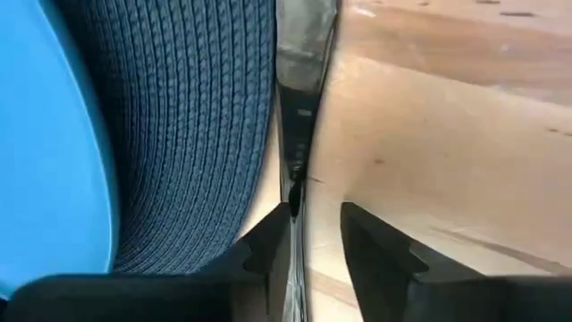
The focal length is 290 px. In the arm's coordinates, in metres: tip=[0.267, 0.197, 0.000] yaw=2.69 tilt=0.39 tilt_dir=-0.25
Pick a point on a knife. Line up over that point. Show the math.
Knife: at (303, 81)
Where the gripper would land: (318, 204)
Error right in the picture ~ -0.007 m
Error up in the picture ~ 0.047 m
Picture right, in the arm's axes = (cos(yaw), sin(yaw)) = (cos(2.69), sin(2.69)) = (-0.900, 0.436)
Picture up, in the arm's axes = (-sin(yaw), cos(yaw)) = (-0.436, -0.900)
Move = error right * picture right + error up * picture up = -0.007 * (-0.900, 0.436) + 0.047 * (-0.436, -0.900) = (-0.014, -0.045) m
Goal = tip + move = (0.267, 0.197) + (-0.014, -0.045) = (0.253, 0.152) m
Length of the move = sqrt((-0.014)**2 + (-0.045)**2) = 0.047 m
Lined up to begin with (within 0.02 m)? 0.047 >= 0.02, so no
